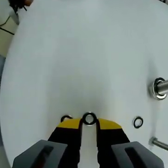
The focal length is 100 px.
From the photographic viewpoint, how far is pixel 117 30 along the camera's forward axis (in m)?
0.154

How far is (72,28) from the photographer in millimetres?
158

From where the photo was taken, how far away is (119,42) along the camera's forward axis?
0.148 metres

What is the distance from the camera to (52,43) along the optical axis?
15.2 centimetres

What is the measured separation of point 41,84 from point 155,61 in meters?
0.198

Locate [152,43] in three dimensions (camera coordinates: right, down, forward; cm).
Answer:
(13.6, -7.7, 14.8)

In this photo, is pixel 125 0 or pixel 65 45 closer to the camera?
pixel 65 45

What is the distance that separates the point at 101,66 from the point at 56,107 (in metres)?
0.088

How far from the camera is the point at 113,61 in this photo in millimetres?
141

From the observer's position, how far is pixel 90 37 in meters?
0.152

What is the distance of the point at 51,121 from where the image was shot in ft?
0.415

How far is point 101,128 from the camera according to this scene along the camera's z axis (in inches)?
3.53

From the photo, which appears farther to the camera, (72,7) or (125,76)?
(72,7)

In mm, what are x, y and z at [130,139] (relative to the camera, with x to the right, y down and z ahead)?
(67, 83, 117)

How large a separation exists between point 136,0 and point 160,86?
0.878 ft

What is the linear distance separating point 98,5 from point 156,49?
0.163 meters

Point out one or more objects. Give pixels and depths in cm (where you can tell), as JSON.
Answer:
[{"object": "thin small bolt", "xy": [163, 145]}, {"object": "washer", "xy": [89, 118], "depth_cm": 12.6}]

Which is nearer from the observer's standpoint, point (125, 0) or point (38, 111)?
point (38, 111)
